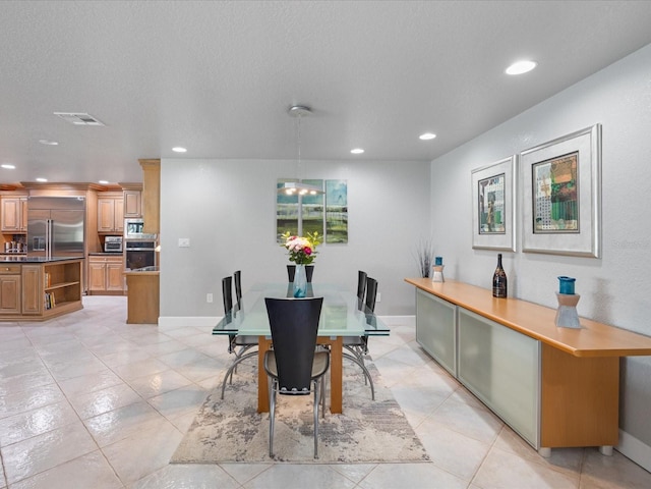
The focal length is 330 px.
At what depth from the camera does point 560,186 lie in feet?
8.11

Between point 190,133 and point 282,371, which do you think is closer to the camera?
point 282,371

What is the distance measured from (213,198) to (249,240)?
82 centimetres

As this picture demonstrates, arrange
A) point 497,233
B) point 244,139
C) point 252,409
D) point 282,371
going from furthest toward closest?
point 244,139 > point 497,233 > point 252,409 > point 282,371

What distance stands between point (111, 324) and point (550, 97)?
6.08 m

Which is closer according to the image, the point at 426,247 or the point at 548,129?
the point at 548,129

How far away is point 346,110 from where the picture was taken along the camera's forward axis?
2.96 metres

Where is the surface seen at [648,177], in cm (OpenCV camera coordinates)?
(184, -38, 190)

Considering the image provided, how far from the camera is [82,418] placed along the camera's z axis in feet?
7.99

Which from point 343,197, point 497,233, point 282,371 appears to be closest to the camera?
point 282,371

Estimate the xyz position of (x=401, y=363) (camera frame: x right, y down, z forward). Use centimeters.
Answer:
(81, 126, 354)

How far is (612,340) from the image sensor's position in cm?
178

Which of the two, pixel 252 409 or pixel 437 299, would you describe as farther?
pixel 437 299

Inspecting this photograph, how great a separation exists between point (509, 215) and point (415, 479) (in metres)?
2.32

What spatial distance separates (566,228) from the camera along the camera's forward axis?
7.93 feet

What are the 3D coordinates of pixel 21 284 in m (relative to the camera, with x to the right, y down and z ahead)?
(-4.79, 0.63, 5.25)

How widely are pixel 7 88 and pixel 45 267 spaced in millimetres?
3919

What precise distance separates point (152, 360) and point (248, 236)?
6.63ft

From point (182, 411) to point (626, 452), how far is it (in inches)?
116

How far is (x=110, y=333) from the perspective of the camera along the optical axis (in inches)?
181

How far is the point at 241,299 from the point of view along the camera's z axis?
3.24 metres

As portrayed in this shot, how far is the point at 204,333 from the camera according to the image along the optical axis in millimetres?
4547

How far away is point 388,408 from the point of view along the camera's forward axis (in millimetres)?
2580
